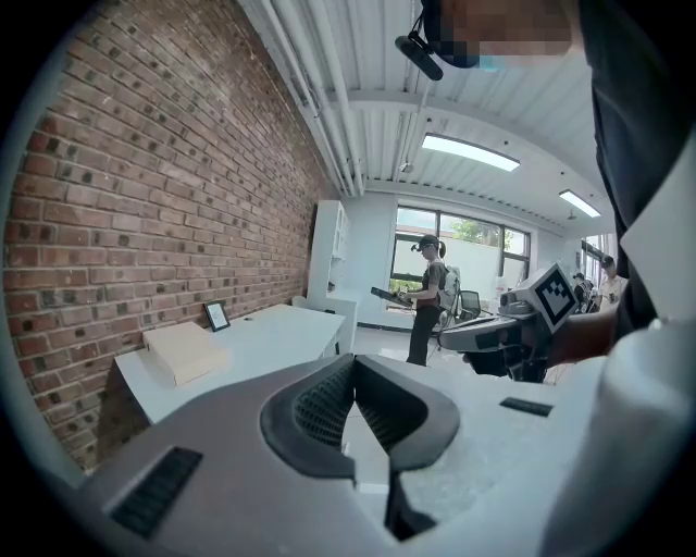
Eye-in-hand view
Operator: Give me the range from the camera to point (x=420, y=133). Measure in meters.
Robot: About 1.576 m.
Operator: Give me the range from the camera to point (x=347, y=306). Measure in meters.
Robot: About 1.874 m.
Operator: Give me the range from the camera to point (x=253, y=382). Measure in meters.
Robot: About 0.066 m.
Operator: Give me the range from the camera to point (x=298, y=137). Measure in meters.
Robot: About 1.236 m.
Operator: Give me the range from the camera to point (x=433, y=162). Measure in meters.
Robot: About 2.137 m.
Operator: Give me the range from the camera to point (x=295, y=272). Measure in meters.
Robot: About 1.707 m.
